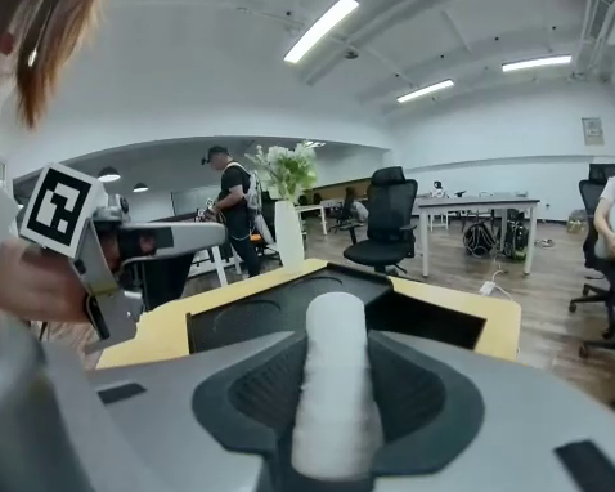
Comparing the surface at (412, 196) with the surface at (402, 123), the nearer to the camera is the surface at (412, 196).
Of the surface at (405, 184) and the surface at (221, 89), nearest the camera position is the surface at (405, 184).
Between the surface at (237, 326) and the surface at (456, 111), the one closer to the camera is the surface at (237, 326).
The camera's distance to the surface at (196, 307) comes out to 0.44 m.
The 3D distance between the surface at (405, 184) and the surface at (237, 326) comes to 1.69 m.
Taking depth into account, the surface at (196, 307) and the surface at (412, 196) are 1.63 m apart.
